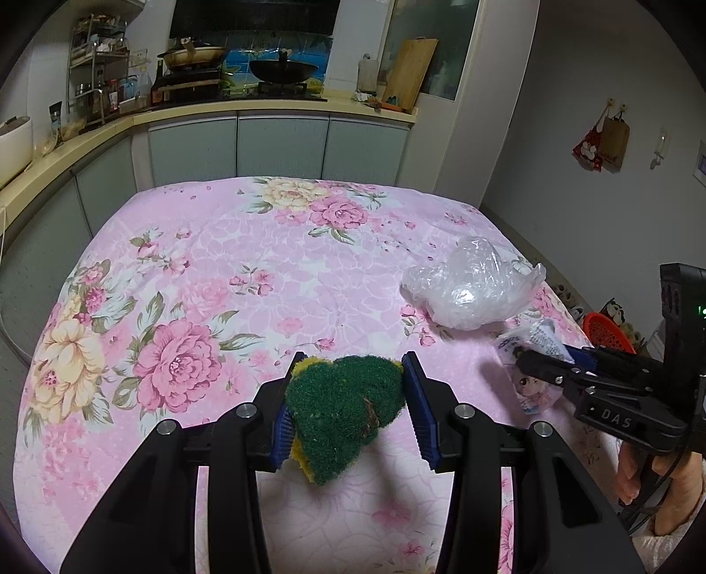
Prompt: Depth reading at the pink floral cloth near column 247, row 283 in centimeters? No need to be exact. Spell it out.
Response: Twenty-four centimetres.

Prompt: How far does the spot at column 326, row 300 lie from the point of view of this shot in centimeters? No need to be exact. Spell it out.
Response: Twenty-four centimetres.

